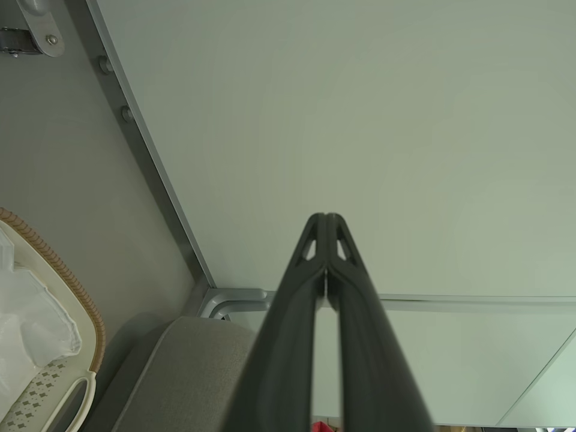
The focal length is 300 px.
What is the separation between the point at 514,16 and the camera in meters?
0.392

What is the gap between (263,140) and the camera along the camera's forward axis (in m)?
0.614

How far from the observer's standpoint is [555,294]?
0.743 m

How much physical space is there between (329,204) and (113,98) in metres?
0.531

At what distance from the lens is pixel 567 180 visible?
0.532 metres

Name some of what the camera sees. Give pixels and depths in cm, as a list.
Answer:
- basket [53,264]: 38.7 cm

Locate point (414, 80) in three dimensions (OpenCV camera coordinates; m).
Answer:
(0.222, -0.239, 0.483)

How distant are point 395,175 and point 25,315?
0.656m

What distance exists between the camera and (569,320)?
0.794 metres

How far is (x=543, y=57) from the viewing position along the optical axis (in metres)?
0.415

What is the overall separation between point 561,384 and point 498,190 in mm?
1062

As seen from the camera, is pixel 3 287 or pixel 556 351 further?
pixel 556 351

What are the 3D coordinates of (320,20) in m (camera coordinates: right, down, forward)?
(0.054, -0.320, 0.458)

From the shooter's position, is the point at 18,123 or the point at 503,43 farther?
the point at 18,123

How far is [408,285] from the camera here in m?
0.820

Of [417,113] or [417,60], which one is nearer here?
[417,60]

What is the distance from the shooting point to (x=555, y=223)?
0.600 meters

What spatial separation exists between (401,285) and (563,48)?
0.640m
